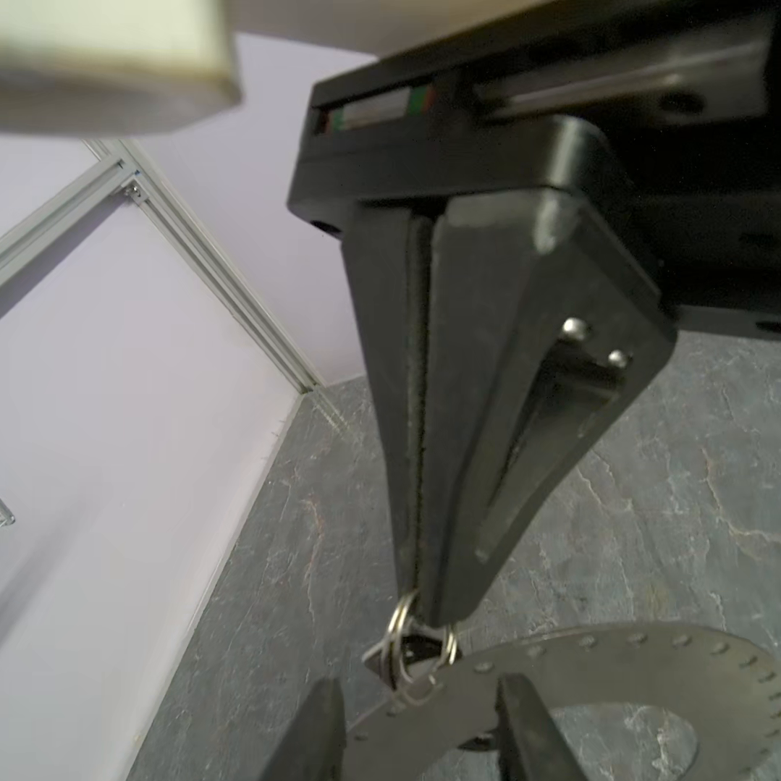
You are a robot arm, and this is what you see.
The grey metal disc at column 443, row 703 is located 0.8 cm from the end effector's fingertips.
